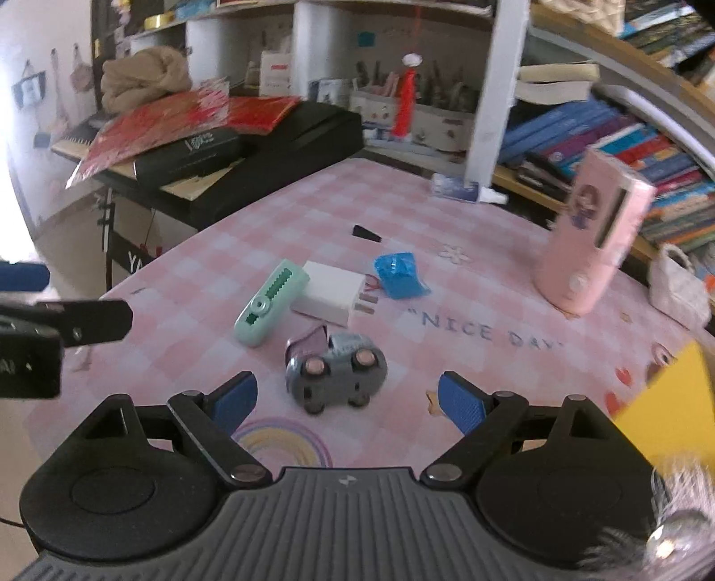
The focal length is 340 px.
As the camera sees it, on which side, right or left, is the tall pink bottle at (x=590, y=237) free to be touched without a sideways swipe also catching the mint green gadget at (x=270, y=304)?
right
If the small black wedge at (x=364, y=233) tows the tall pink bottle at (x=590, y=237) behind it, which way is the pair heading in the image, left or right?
left
